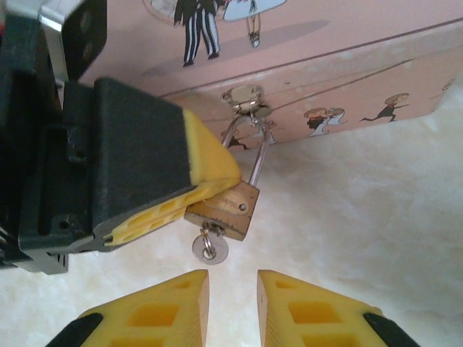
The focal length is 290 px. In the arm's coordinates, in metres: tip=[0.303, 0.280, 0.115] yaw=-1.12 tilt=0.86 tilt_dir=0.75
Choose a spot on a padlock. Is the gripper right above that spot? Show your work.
Padlock: pixel (226, 208)
Spot straight below the gripper: (283, 284)
Gap right in the image ≈ -0.011 m
Gap up in the image ≈ 0.032 m
Image right, in the arm's axes = (cos(yaw), sin(yaw)) = (cos(-1.12), sin(-1.12)) = (0.436, -0.900)
Image up, in the arm's axes = (-sin(yaw), cos(yaw)) = (0.900, 0.436)
Move = gap right × image right + gap up × image up = -0.011 × (0.436, -0.900) + 0.032 × (0.900, 0.436) = (0.024, 0.024) m
Goal = tip + move = (0.303, 0.280) + (0.024, 0.024) = (0.327, 0.304) m
Distance to move = √(0.024² + 0.024²) = 0.034 m
Lined up (within 0.02 m)? 0.034 ≥ 0.02, so no
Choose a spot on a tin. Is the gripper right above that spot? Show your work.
Tin: pixel (347, 58)
Spot straight below the gripper: (283, 284)
Gap right in the image ≈ 0.050 m
Gap up in the image ≈ 0.098 m
Image right, in the arm's axes = (cos(yaw), sin(yaw)) = (cos(-1.12), sin(-1.12)) = (0.436, -0.900)
Image up, in the arm's axes = (-sin(yaw), cos(yaw)) = (0.900, 0.436)
Move = gap right × image right + gap up × image up = 0.050 × (0.436, -0.900) + 0.098 × (0.900, 0.436) = (0.110, -0.002) m
Goal = tip + move = (0.303, 0.280) + (0.110, -0.002) = (0.413, 0.278) m
Distance to move = √(0.110² + (-0.002)²) = 0.110 m
Lined up (within 0.02 m)? 0.110 ≥ 0.02, so no
